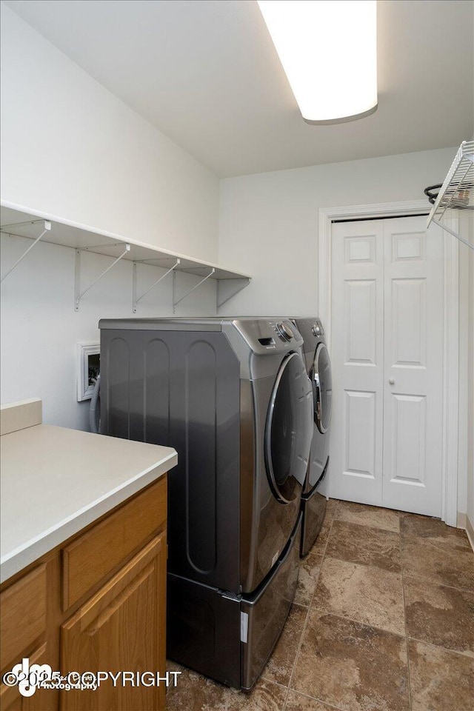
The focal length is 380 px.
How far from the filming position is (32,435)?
134cm

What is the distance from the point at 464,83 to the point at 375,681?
8.33 feet

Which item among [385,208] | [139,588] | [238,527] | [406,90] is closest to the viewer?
[139,588]

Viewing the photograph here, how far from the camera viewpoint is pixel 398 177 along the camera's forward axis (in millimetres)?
2547

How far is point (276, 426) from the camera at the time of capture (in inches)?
53.8

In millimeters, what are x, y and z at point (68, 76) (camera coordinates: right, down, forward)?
(-708, -1172, 1608)

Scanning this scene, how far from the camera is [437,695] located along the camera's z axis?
1344mm

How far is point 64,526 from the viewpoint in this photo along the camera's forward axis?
2.52ft

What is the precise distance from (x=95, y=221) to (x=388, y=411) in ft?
7.20

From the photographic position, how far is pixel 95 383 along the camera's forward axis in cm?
180

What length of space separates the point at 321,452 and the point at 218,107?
6.49ft

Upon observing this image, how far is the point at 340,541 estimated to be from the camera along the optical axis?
2299 mm

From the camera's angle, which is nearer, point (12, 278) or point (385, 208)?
point (12, 278)

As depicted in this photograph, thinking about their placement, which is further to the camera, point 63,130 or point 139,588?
point 63,130

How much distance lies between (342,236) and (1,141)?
2123 millimetres

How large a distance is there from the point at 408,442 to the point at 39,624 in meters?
2.46

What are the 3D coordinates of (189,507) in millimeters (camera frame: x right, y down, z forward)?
(-172, 547, 1377)

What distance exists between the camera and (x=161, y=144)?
87.6 inches

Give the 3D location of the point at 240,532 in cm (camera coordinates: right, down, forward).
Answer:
(1, 59, 127)

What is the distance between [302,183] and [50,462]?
249cm

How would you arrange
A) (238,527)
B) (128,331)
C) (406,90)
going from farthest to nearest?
1. (406,90)
2. (128,331)
3. (238,527)

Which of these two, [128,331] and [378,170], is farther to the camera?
[378,170]

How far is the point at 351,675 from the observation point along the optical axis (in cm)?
142
